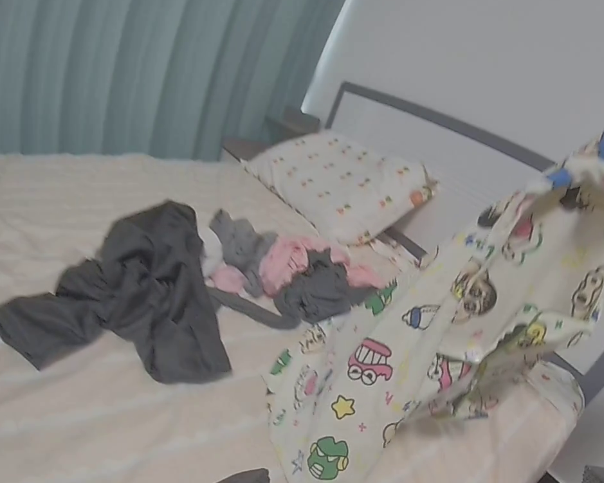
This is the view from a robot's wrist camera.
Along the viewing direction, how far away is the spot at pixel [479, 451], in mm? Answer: 384 millimetres.
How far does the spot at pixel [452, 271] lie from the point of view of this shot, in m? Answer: 0.252 metres.
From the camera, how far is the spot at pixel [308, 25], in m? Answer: 1.602 metres.
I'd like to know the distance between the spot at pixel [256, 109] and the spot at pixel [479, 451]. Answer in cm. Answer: 177.9 centimetres.
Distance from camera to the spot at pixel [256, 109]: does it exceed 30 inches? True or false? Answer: True.
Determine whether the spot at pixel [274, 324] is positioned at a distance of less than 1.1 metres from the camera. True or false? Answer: True.
